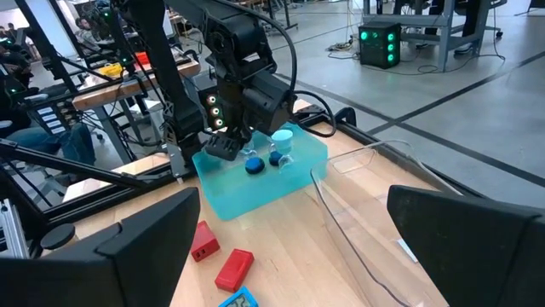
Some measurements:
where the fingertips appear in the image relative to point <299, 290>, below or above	Above
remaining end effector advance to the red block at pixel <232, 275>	9 inches
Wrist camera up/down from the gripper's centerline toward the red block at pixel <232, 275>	Down
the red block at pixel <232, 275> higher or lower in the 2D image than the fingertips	Lower
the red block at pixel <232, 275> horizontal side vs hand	Left
